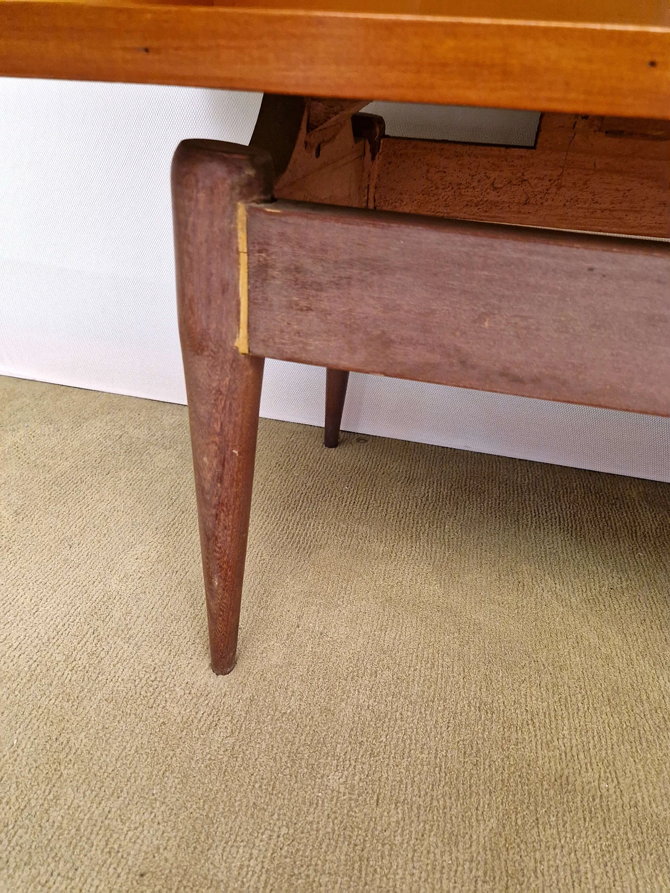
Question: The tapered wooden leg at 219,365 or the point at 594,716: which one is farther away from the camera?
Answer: The point at 594,716

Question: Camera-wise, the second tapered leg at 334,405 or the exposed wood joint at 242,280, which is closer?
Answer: The exposed wood joint

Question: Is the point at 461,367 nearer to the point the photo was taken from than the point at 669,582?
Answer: Yes

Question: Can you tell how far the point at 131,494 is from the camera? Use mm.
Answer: 1089 millimetres

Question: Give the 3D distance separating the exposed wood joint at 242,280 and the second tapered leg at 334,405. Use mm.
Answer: 490 millimetres

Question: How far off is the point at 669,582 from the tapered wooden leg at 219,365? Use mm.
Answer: 541 millimetres

